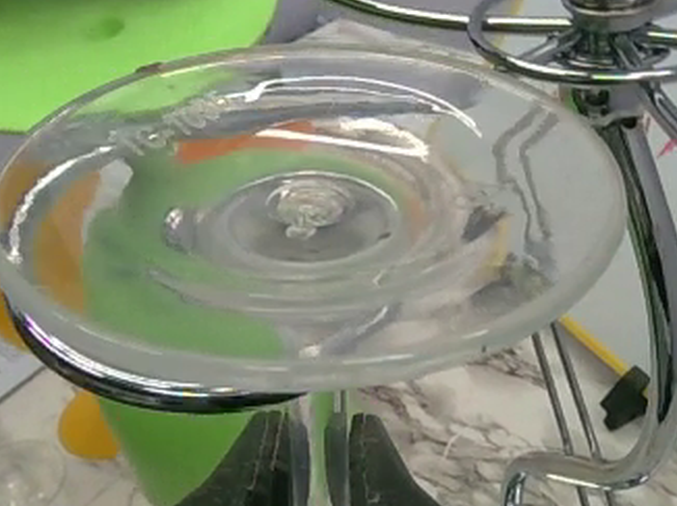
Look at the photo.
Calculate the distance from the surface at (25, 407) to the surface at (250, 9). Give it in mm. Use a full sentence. The surface at (250, 9) lies at a distance from the surface at (25, 407) of about 473mm.
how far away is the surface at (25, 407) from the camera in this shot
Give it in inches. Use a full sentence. The camera is separated from the surface at (25, 407) by 22.2in.
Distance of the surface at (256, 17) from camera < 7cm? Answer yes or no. no
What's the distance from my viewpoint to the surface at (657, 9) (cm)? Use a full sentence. Looking through the camera, the surface at (657, 9) is about 15.7cm away.
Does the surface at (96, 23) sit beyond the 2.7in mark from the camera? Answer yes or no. yes
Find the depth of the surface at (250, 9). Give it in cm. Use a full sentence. Relative to the camera, the surface at (250, 9) sits at a depth of 16.6cm.
